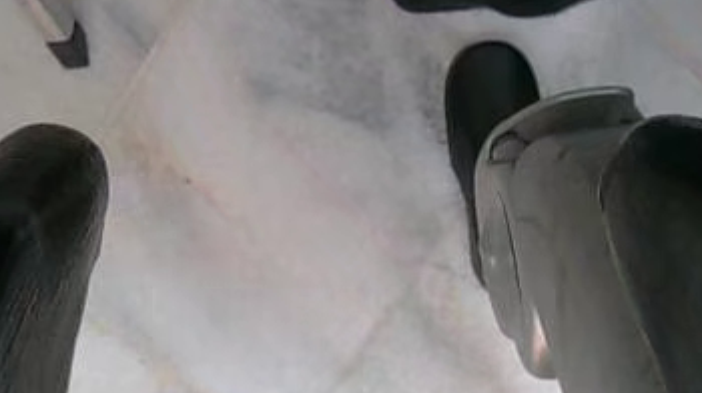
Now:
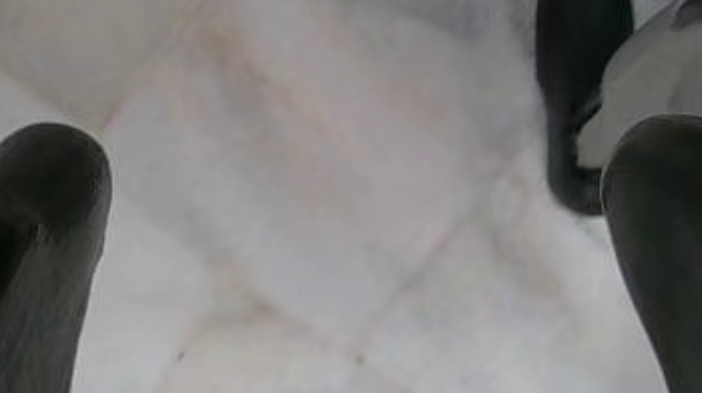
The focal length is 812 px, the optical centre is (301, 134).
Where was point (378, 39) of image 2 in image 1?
[294, 135]
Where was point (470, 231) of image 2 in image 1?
[400, 318]
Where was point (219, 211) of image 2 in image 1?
[155, 311]
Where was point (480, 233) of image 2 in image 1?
[410, 320]
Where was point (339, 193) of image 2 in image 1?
[270, 287]
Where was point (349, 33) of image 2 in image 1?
[266, 131]
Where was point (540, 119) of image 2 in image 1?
[458, 204]
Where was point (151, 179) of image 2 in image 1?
hidden
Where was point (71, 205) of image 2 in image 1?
on the gripper
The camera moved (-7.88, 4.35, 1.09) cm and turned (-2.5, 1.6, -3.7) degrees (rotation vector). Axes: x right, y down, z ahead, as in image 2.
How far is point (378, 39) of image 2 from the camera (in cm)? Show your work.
Match in image 1: (294, 135)
Lens distortion: small
Without the rotation = (294, 135) rotated by (2.5, -1.6, 3.7) degrees = (272, 98)
Disparity in x = 272 - 378 = -106 px
Pixels from centre = 272 - 301 = -29 px
Depth = (focal length × move right - pixels from centre × move ahead) / disparity = (812 × (-7.88) - (-29) × 1.09) / (-106) = (-6398.56 - (-31.61)) / (-106) = -6366.95 / (-106) = 60.1 cm
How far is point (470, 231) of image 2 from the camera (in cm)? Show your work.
Match in image 1: (400, 318)
Lens distortion: small
Without the rotation = (400, 318) rotated by (2.5, -1.6, 3.7) degrees = (366, 286)
Disparity in x = 366 - 470 = -104 px
Pixels from centre = 366 - 301 = 65 px
Depth = (focal length × move right - pixels from centre × move ahead) / disparity = (812 × (-7.88) - 65 × 1.09) / (-104) = (-6398.56 - 70.85) / (-104) = -6469.41 / (-104) = 62.2 cm
